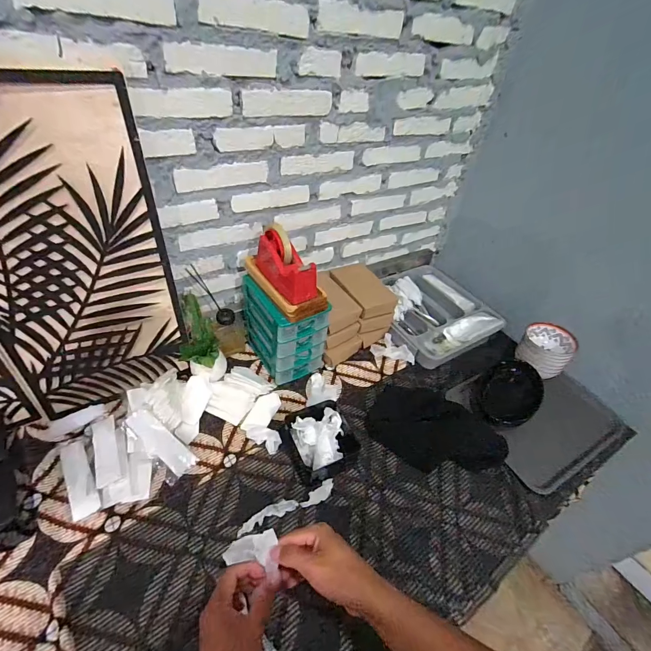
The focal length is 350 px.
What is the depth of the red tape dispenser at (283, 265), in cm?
72.7
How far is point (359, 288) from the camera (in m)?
0.960
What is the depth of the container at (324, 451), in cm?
72.1
